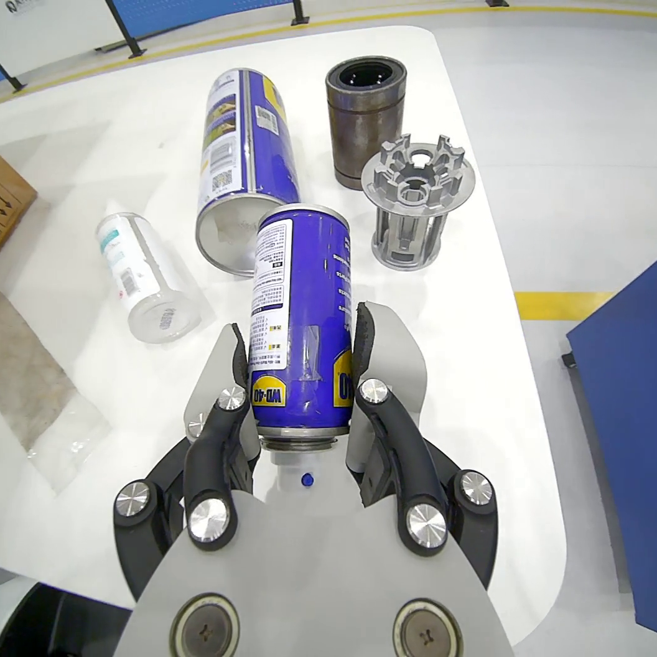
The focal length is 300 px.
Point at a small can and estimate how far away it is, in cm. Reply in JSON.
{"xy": [247, 172], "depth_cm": 16.8}
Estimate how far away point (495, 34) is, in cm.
164.1
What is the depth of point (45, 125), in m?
0.380
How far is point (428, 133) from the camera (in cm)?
26.2
